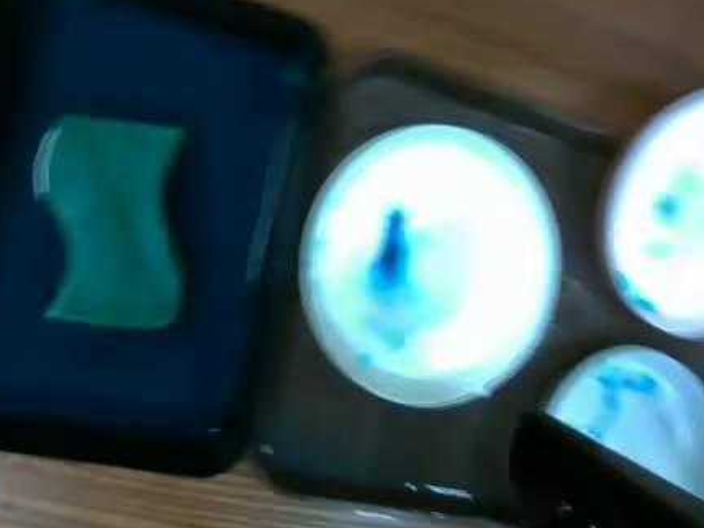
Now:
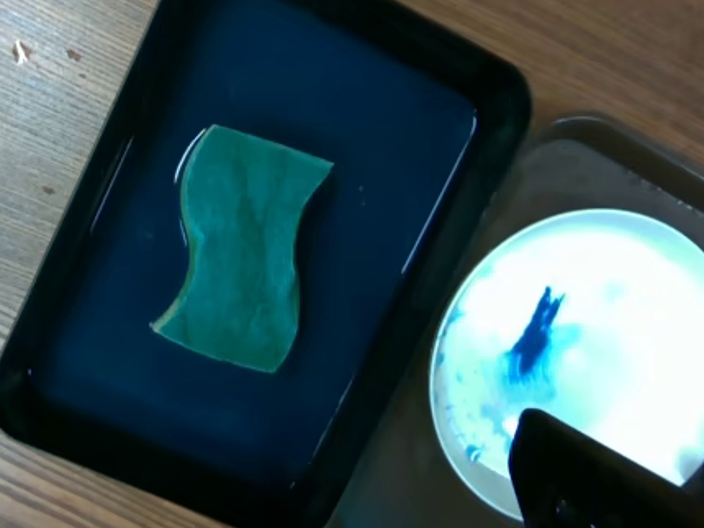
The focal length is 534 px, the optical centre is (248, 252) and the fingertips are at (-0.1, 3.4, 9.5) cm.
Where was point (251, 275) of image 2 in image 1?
[128, 246]
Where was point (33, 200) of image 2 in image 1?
out of view
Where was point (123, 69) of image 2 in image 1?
out of view
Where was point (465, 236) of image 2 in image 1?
[306, 171]
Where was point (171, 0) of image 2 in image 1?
[1, 13]
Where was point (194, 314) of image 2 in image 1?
[84, 292]
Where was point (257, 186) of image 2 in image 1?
[114, 164]
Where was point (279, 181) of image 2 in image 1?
[133, 155]
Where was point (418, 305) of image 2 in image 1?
[285, 241]
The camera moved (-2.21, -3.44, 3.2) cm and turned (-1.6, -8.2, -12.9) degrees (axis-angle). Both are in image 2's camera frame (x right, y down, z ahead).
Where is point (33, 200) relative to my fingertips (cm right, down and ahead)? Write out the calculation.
Same point in image 1: out of view, so can't triangulate
Depth ≈ 28.3 cm
Right of the camera = (x - centre x) × depth / focal length = (33 - 248) × 28.3 / 534 = -11.4 cm
Down from the camera = (y - centre y) × depth / focal length = (200 - 252) × 28.3 / 534 = -2.8 cm
Offset = (right, down, depth) - fingertips = (-11.4, -2.8, 28.3) - (-0.1, 3.4, 9.5) = (-11.3, -6.2, 18.8) cm
Between the fingers? no
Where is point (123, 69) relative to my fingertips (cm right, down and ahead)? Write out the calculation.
Same point in image 1: out of view, so can't triangulate
Depth ≈ 28.0 cm
Right of the camera = (x - centre x) × depth / focal length = (123 - 248) × 28.0 / 534 = -6.6 cm
Down from the camera = (y - centre y) × depth / focal length = (69 - 252) × 28.0 / 534 = -9.6 cm
Offset = (right, down, depth) - fingertips = (-6.6, -9.6, 28.0) - (-0.1, 3.4, 9.5) = (-6.5, -13.0, 18.5) cm
Between the fingers? no
